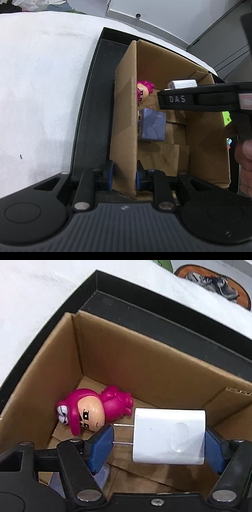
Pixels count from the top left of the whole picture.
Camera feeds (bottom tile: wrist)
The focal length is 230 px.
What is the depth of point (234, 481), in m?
0.063
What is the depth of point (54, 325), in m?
0.225
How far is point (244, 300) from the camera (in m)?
1.041
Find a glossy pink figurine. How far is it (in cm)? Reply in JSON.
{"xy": [92, 409], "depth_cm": 17.7}
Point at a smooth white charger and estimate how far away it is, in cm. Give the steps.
Pixel: (169, 438)
Edge pixels: (168, 464), (170, 409)
Size in pixels = sqrt((170 - 168)**2 + (464 - 409)**2) = 55 px
True size ~ 3.3 cm
Distance from the camera = focal length * true size / size in pixels = 230 * 3.3 / 55 = 13.8 cm
